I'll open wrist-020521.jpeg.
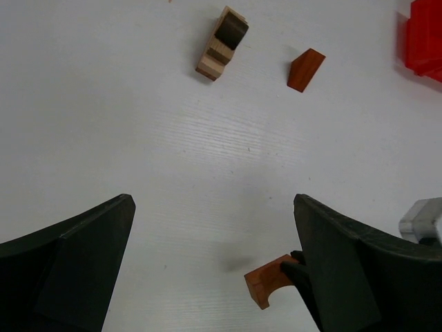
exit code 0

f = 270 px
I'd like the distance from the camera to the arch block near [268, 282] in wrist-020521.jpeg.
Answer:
11.7 inches
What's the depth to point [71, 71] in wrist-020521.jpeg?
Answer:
11.7 inches
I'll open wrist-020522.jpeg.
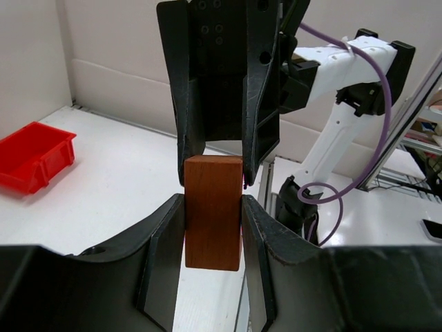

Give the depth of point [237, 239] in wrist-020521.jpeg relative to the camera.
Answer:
13.8 inches
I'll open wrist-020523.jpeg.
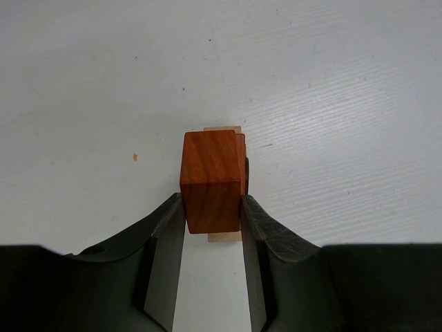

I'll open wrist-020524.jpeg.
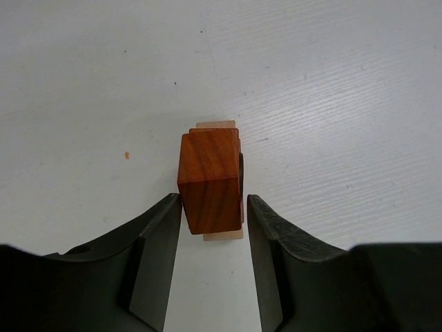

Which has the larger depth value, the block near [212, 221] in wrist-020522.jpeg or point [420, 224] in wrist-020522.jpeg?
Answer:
Point [420, 224] in wrist-020522.jpeg
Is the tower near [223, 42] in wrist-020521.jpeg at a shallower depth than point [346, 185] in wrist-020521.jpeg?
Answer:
Yes
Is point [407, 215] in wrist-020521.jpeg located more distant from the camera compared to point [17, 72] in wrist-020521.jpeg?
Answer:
No
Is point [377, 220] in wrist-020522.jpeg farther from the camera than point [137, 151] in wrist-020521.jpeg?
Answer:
Yes
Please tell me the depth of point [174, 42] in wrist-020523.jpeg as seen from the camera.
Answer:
9.9 inches
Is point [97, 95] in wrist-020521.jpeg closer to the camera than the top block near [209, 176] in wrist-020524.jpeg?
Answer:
No
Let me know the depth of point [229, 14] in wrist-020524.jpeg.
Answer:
9.5 inches
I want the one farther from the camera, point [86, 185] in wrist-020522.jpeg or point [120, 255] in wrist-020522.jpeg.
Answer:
Point [86, 185] in wrist-020522.jpeg
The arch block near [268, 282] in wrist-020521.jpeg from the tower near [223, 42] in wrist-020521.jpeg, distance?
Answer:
11.0 inches
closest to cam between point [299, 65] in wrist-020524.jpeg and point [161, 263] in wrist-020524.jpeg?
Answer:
Point [161, 263] in wrist-020524.jpeg
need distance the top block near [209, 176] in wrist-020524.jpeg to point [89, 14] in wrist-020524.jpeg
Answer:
8.6 inches
